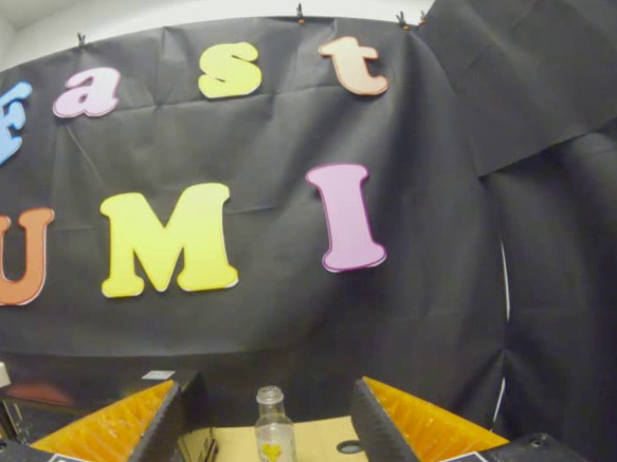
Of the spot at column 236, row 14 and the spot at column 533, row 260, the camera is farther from the spot at column 236, row 14.
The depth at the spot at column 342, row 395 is 77.1 cm.
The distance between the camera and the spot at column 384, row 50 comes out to 103.9 cm.
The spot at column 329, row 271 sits 83.5 cm from the camera.
